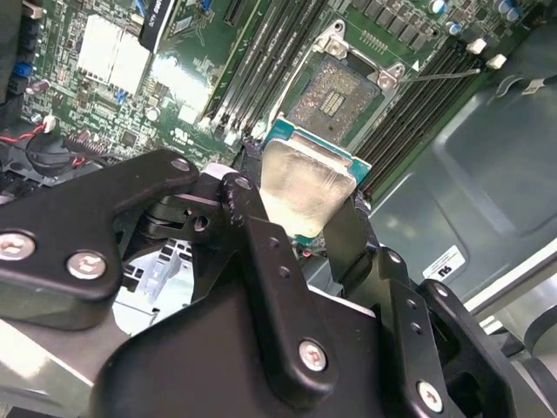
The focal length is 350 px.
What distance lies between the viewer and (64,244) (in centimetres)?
6.1

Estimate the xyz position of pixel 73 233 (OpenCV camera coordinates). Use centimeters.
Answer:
(-3.8, 0.5, 6.4)

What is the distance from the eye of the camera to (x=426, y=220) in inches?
10.17

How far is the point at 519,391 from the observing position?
83 millimetres

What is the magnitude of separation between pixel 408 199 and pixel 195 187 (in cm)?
22.5

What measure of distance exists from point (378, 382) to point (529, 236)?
0.517 ft

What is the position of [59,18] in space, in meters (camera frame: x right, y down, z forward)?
(-0.153, -0.133, 0.241)

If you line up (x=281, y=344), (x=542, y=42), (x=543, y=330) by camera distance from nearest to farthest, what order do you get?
1. (x=281, y=344)
2. (x=542, y=42)
3. (x=543, y=330)

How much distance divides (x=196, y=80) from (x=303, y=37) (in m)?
0.09

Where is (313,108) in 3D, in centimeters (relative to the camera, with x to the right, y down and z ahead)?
(2.9, -7.8, 27.2)

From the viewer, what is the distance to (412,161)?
30.1cm

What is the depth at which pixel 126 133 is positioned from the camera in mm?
290

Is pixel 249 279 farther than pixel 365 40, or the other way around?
pixel 365 40

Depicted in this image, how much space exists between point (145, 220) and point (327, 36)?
0.21 metres

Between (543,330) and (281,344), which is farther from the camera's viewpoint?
(543,330)

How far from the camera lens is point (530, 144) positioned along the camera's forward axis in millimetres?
209

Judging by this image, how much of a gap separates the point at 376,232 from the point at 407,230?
0.04 m

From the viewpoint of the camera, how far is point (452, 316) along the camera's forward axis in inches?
3.97

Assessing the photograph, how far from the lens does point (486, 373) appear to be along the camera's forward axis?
0.09 m

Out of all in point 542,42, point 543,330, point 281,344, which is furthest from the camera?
point 543,330

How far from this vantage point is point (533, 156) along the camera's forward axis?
0.669 feet

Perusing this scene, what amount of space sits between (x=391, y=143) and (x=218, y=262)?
0.766ft

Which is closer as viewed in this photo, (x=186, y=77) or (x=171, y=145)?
(x=186, y=77)
